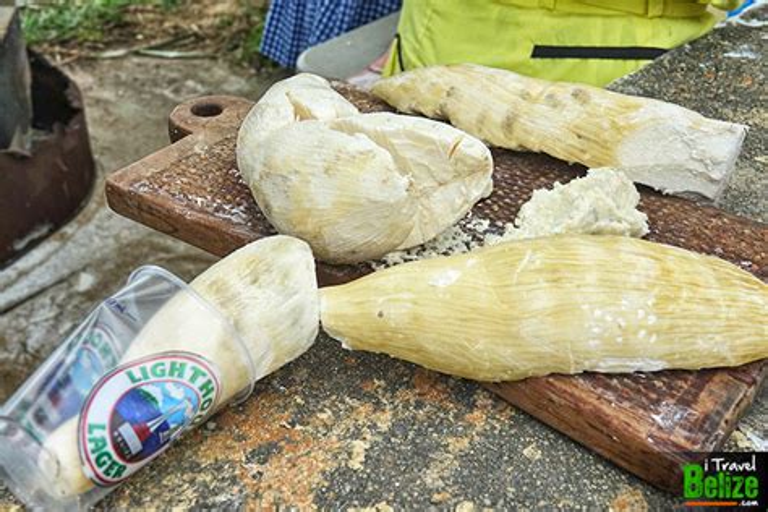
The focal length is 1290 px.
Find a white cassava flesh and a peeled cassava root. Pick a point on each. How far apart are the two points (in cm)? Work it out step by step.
White cassava flesh: at (577, 123), depth ≈ 83.1 cm
Peeled cassava root: at (554, 310), depth ≈ 65.0 cm
Difference in the image plane ≈ 11.9 cm
Depth difference = 83.1 - 65.0 = 18.1 cm
Straight-line distance = √(difference in the image plane² + depth difference²) = √(11.9² + 18.1²) = 21.7 cm
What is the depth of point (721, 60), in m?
1.059
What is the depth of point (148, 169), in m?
0.819
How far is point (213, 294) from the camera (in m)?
0.648
